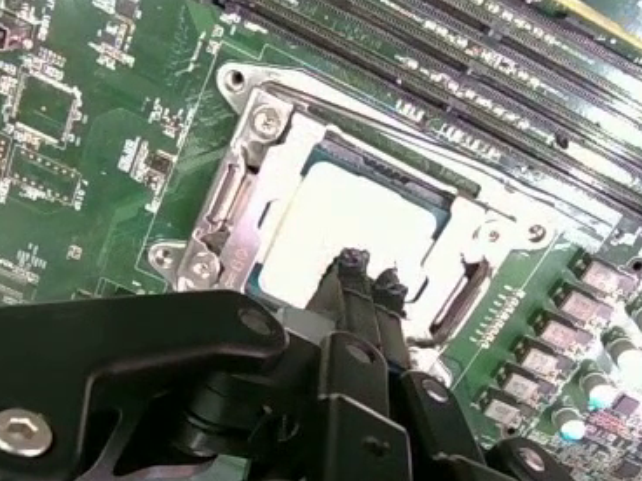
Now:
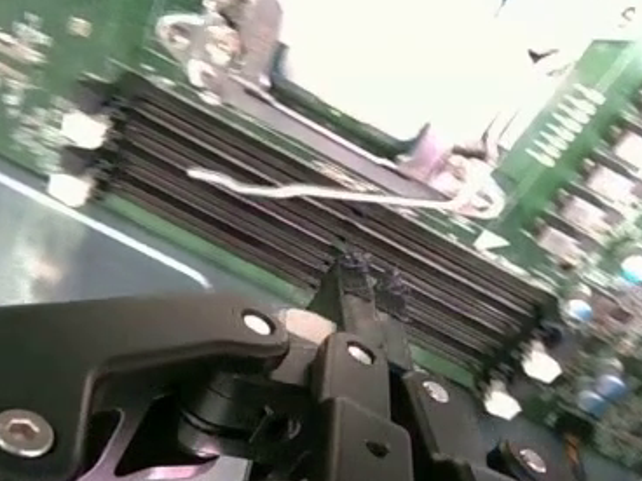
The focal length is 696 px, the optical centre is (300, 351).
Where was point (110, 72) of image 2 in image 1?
[102, 288]
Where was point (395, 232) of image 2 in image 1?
hidden
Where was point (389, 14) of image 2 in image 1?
[348, 239]
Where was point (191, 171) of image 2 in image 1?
hidden
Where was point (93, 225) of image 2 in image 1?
hidden
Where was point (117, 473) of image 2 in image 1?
on the gripper
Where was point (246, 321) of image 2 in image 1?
on the gripper
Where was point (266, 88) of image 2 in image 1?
hidden
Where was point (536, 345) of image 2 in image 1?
out of view
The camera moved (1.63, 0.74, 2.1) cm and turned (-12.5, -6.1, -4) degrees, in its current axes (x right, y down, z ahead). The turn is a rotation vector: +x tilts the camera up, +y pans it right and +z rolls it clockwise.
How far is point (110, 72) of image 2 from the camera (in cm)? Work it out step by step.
In image 1: (102, 288)
Lens distortion: small
Without the rotation = (102, 288) rotated by (12.5, 6.1, 4) degrees = (183, 121)
Shift in x = 183 - 110 = 73 px
Pixels from centre = 183 - 300 = -117 px
Depth = (focal length * move right - pixels from centre * move ahead) / shift = (696 * 1.63 - (-117) * 2.1) / 73 = (1134.48 - (-245.7)) / 73 = 1380.18 / 73 = 18.9 cm
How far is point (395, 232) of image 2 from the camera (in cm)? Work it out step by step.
In image 1: hidden, so can't triangulate
Depth ≈ 20.4 cm
